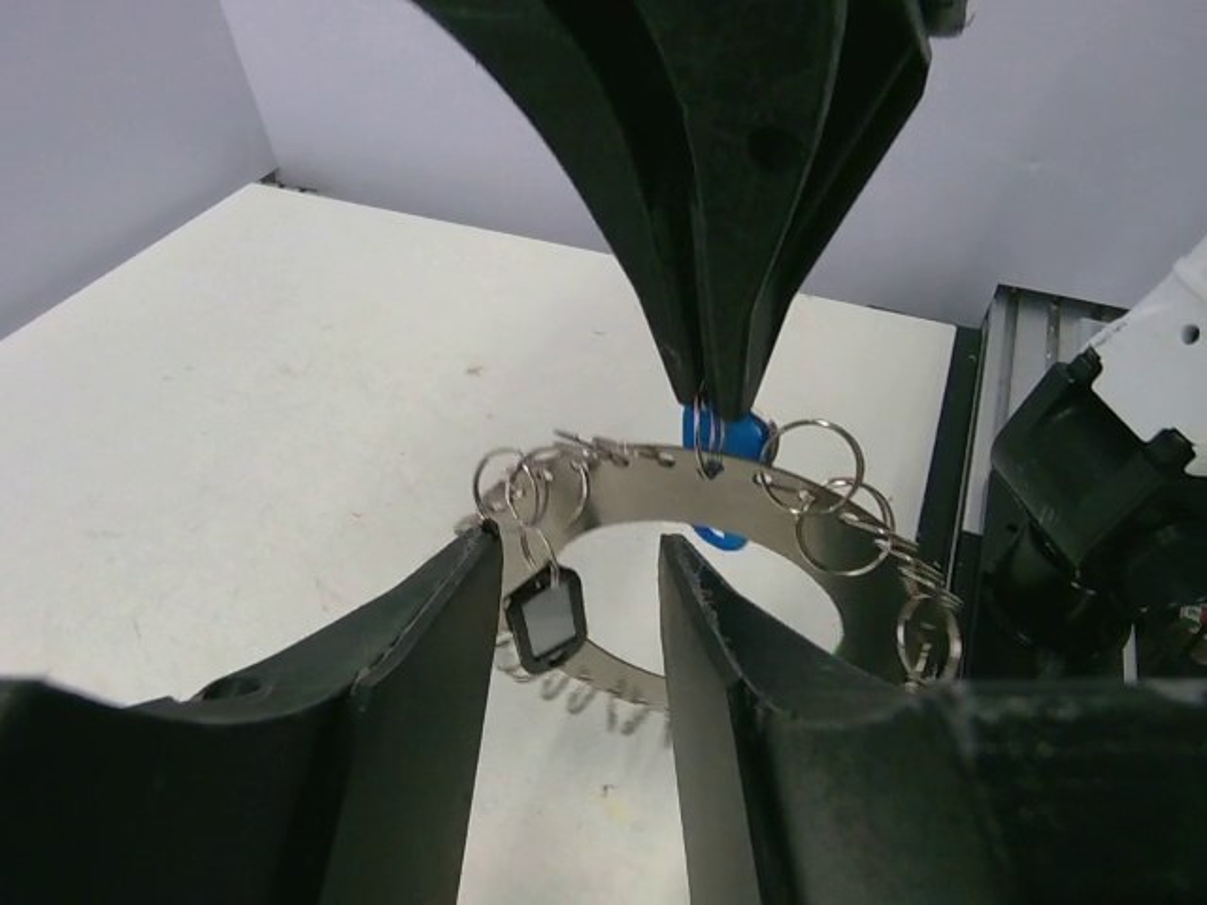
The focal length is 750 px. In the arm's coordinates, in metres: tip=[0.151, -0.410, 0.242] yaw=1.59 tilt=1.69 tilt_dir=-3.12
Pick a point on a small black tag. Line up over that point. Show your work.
Small black tag: at (547, 613)
Where the gripper would land: (574, 546)
Offset right in the image ~ -0.011 m
Offset up in the image ~ 0.019 m, ignoring height (the point only appears below the landing spot because of the viewpoint)
Image right, in the arm's axes = (cos(yaw), sin(yaw)) = (cos(1.59), sin(1.59)) = (-0.019, 1.000)
Image up, in the arm's axes = (-sin(yaw), cos(yaw)) = (-1.000, -0.019)
Move = offset right * image right + offset up * image up = -0.011 * (-0.019, 1.000) + 0.019 * (-1.000, -0.019) = (-0.019, -0.011) m
Target = tip + move = (0.151, -0.410) + (-0.019, -0.011) = (0.132, -0.421) m
Length of the move = sqrt((-0.019)**2 + (-0.011)**2) = 0.022 m
Lined up already (within 0.02 m)? 0.022 >= 0.02, so no
